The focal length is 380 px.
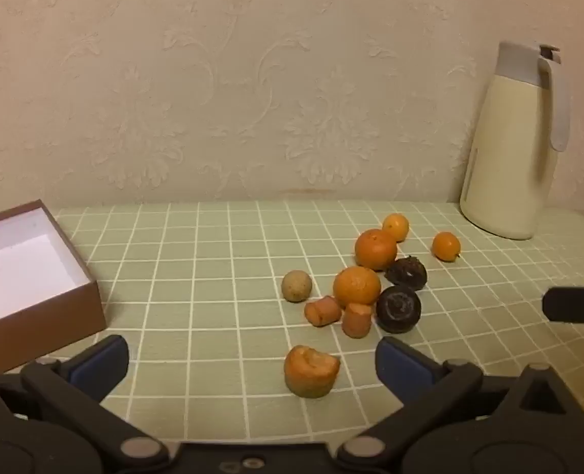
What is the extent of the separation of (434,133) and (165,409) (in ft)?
1.68

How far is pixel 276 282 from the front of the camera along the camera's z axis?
0.35m

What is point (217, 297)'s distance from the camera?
322mm

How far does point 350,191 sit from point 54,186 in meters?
0.43

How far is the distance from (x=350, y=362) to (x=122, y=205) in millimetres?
352

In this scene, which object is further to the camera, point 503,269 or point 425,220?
point 425,220

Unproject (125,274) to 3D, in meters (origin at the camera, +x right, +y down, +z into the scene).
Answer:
(-0.160, 0.035, 0.338)

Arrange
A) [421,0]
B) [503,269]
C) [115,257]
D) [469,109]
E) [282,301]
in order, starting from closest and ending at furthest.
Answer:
[282,301]
[115,257]
[503,269]
[421,0]
[469,109]

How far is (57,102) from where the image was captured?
0.41m

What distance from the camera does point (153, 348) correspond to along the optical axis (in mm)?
259

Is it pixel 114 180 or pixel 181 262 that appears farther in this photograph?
pixel 114 180

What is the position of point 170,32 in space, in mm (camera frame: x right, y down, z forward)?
(-144, -254, 402)

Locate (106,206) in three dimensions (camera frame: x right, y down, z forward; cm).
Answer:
(-24.1, -4.2, 45.3)

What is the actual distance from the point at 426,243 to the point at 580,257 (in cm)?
27.6

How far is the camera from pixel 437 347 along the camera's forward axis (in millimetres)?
286

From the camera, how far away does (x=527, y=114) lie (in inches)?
15.65

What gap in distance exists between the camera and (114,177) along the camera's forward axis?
472mm

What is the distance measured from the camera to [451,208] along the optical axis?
54.7 centimetres

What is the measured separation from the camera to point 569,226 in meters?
0.55

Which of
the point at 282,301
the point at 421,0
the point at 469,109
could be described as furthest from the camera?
the point at 469,109

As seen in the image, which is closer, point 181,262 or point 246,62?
point 181,262

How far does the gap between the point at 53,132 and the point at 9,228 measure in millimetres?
152

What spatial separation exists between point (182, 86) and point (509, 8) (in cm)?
52.1
